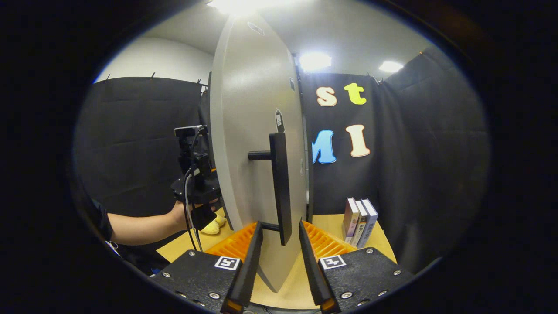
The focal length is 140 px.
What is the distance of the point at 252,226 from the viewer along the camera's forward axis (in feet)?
0.409

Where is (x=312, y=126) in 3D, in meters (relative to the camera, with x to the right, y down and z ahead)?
(0.246, -0.293, 1.016)

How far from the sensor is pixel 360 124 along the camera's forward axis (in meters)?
0.956

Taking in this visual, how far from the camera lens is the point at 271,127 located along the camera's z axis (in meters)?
0.192

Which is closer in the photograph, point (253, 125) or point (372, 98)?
point (253, 125)

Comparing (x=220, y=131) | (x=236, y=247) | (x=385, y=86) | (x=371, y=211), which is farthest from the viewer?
(x=385, y=86)

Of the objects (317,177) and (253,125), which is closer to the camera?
(253,125)

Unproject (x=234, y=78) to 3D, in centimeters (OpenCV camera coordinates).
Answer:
(-4.5, -9.3, 11.2)

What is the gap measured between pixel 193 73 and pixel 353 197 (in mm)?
2002

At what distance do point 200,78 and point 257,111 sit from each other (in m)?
1.545

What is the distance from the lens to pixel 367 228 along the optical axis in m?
0.411

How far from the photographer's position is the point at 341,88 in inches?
39.77

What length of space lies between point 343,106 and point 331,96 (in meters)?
0.143

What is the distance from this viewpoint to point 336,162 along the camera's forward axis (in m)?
0.969

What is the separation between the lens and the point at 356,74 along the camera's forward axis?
995mm

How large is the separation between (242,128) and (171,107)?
1169 mm

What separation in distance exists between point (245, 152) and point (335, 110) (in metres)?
1.086

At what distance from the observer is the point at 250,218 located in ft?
0.430

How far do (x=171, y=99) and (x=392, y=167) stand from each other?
1826mm

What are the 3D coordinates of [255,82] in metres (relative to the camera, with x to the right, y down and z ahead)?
(-0.031, -0.113, 0.151)

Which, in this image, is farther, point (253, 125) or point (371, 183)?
point (371, 183)

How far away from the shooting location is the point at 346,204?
0.591 m

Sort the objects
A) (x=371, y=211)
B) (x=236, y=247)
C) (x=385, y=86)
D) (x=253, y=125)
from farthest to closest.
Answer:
(x=385, y=86) > (x=371, y=211) > (x=253, y=125) > (x=236, y=247)
